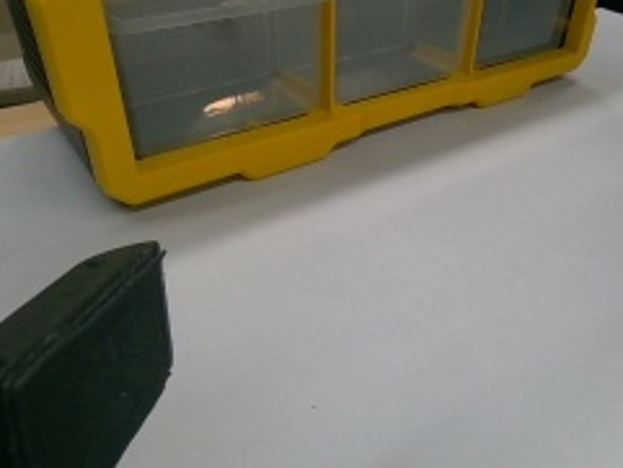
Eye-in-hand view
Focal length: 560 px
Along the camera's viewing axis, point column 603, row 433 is nineteen centimetres out.
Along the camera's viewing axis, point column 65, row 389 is six centimetres out.
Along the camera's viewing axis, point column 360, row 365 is twenty-two centimetres out.
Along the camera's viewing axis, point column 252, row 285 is twenty-five centimetres out.
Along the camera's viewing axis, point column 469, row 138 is thirty-seven centimetres out.
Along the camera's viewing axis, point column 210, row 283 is twenty-five centimetres out.
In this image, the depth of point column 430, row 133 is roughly thirty-seven centimetres.
